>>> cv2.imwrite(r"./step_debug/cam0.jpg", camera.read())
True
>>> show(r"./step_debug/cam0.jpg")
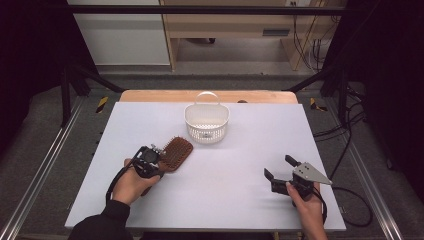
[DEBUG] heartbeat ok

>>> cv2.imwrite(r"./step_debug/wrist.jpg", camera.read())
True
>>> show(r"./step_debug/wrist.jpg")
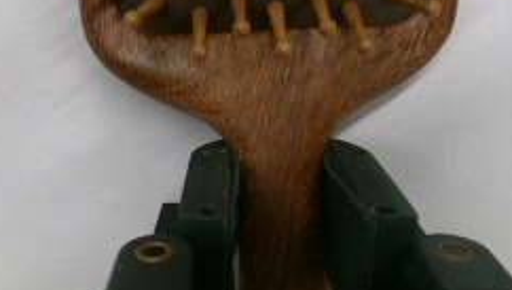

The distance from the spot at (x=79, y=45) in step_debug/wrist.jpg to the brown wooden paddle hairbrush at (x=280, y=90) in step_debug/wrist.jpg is 5.4 centimeters.
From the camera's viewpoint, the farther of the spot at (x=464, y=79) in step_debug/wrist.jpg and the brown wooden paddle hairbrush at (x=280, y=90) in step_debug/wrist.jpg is the spot at (x=464, y=79) in step_debug/wrist.jpg.
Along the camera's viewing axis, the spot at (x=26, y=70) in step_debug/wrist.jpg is 10.9 centimeters out.
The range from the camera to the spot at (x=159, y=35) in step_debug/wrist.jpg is 8.8 centimeters.
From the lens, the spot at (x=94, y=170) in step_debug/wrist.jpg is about 10.7 centimeters away.
